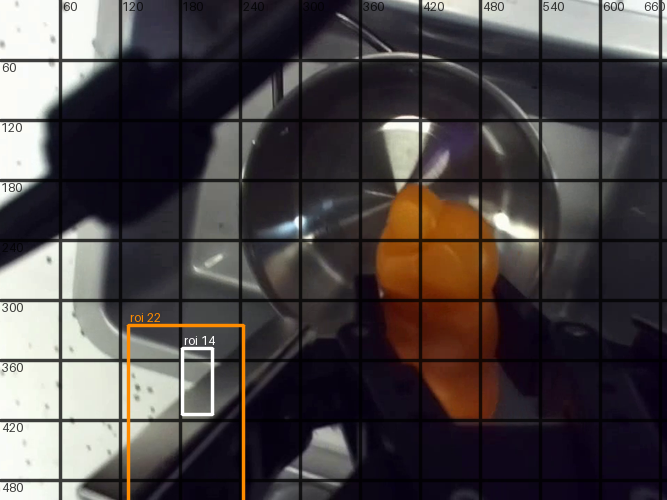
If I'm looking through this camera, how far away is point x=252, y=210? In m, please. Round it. around 0.21 metres
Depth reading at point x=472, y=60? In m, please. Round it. around 0.21 metres
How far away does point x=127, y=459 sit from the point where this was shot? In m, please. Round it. around 0.08 metres
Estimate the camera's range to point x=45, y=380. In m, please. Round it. around 0.26 metres
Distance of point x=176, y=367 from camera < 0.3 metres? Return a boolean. true
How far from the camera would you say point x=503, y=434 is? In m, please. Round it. around 0.09 metres
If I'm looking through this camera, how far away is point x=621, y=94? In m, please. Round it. around 0.20 metres
